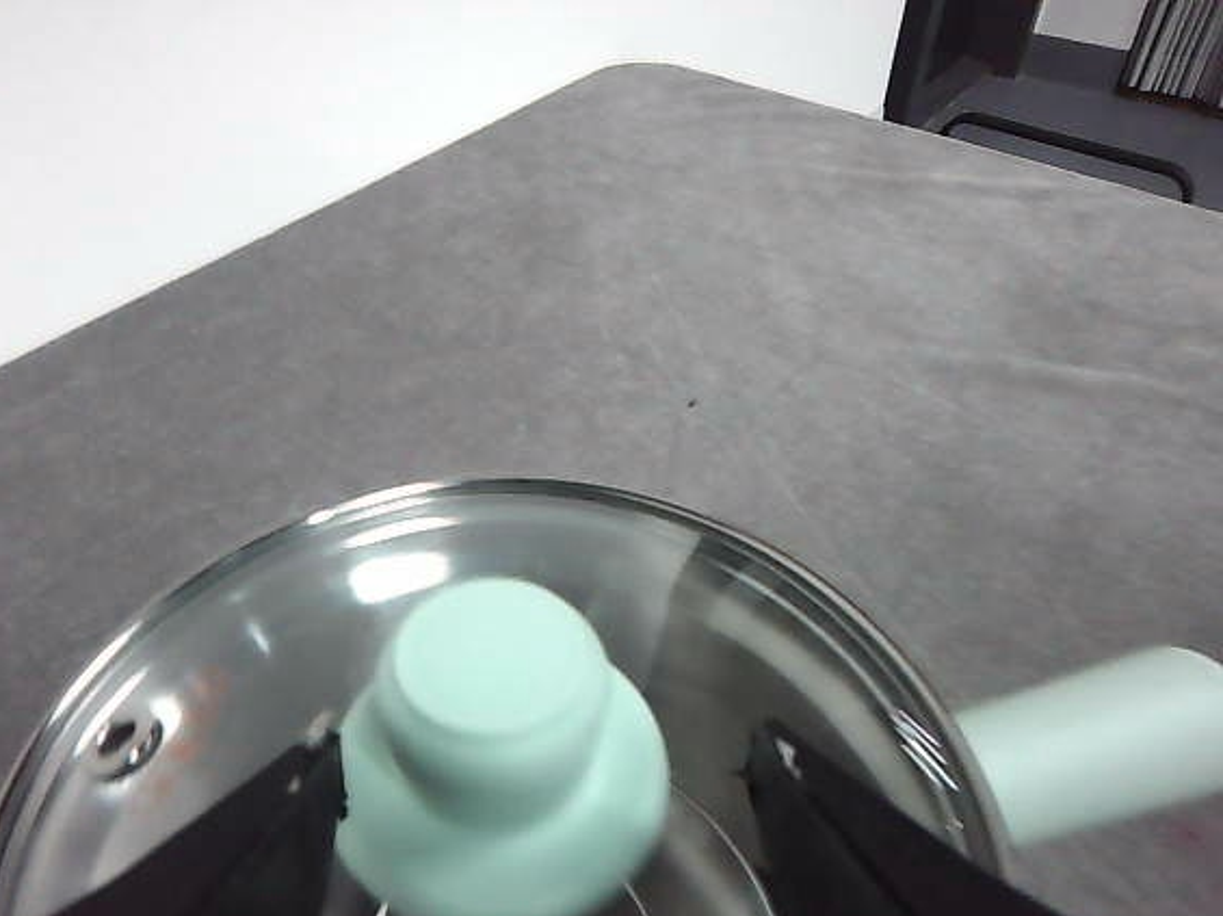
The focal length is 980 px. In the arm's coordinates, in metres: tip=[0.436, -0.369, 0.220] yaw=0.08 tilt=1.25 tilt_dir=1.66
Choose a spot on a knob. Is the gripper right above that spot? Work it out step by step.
Knob: at (496, 748)
Spot straight below the gripper: (557, 793)
Error right in the image ~ -0.008 m
Error up in the image ~ 0.003 m
Image right, in the arm's axes = (cos(yaw), sin(yaw)) = (cos(0.08), sin(0.08)) = (0.997, 0.080)
Image up, in the arm's axes = (-sin(yaw), cos(yaw)) = (-0.080, 0.997)
Move = error right * image right + error up * image up = -0.008 * (0.997, 0.080) + 0.003 * (-0.080, 0.997) = (-0.008, 0.002) m
New position = tip + move = (0.436, -0.369) + (-0.008, 0.002) = (0.428, -0.367) m
Distance to move = sqrt((-0.008)**2 + 0.002**2) = 0.008 m
Lined up (within 0.02 m)? 0.008 < 0.02, so yes
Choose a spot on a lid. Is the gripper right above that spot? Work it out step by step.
Lid: at (271, 650)
Spot straight below the gripper: (557, 793)
Error right in the image ~ -0.058 m
Error up in the image ~ 0.061 m
Image right, in the arm's axes = (cos(yaw), sin(yaw)) = (cos(0.08), sin(0.08)) = (0.997, 0.080)
Image up, in the arm's axes = (-sin(yaw), cos(yaw)) = (-0.080, 0.997)
Move = error right * image right + error up * image up = -0.058 * (0.997, 0.080) + 0.061 * (-0.080, 0.997) = (-0.063, 0.056) m
New position = tip + move = (0.436, -0.369) + (-0.063, 0.056) = (0.373, -0.313) m
Distance to move = sqrt((-0.063)**2 + 0.056**2) = 0.084 m
Lined up (within 0.02 m)? 0.084 >= 0.02, so no
